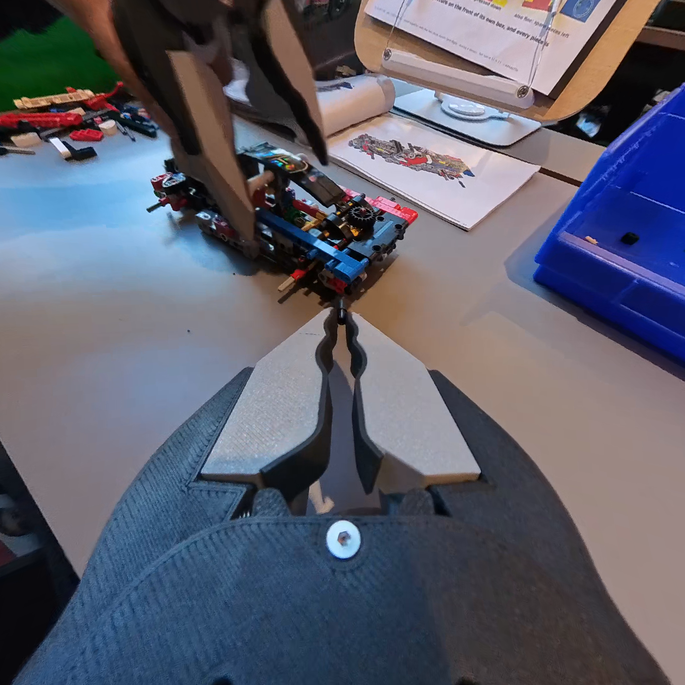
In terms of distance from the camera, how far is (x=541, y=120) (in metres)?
0.363

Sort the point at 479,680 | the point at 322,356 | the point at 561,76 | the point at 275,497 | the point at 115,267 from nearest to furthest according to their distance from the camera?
the point at 479,680, the point at 275,497, the point at 322,356, the point at 115,267, the point at 561,76

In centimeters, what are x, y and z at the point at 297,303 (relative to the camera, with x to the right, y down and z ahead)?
(-3.6, -3.1, 23.1)

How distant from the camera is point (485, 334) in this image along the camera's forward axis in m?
0.226

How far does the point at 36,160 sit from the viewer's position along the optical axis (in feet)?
1.069

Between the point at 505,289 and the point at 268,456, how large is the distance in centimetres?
26.0

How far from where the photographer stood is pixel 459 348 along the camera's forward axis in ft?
0.709

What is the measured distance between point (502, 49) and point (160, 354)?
510 millimetres

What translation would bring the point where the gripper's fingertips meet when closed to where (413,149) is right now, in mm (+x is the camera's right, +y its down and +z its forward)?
(98, -251, 242)

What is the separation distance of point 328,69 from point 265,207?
0.500 meters

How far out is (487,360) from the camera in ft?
0.695

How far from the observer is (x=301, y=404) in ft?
0.270

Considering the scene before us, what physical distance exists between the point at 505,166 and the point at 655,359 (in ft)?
0.984

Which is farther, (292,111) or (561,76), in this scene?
(561,76)

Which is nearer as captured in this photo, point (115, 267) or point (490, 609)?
point (490, 609)

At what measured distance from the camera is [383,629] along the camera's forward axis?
0.040 m

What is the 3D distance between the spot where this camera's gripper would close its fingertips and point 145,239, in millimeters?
225

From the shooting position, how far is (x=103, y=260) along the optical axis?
245mm

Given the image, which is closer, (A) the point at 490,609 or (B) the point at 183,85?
(A) the point at 490,609

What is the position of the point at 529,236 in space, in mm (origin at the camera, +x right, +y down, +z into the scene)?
(199, -112, 305)

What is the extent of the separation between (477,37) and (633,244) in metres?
0.314

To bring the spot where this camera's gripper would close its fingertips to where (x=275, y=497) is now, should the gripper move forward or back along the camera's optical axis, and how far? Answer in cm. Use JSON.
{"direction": "back", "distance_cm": 9.4}

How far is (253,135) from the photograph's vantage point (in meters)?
0.400

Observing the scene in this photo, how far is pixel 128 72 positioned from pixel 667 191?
0.546 metres

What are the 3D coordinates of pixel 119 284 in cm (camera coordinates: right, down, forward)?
(-17.9, -4.6, 23.0)

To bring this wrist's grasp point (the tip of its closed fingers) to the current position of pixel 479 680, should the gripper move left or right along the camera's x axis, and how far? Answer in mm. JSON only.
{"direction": "right", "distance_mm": 18}

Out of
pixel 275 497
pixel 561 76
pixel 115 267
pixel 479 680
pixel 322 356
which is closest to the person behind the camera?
pixel 479 680
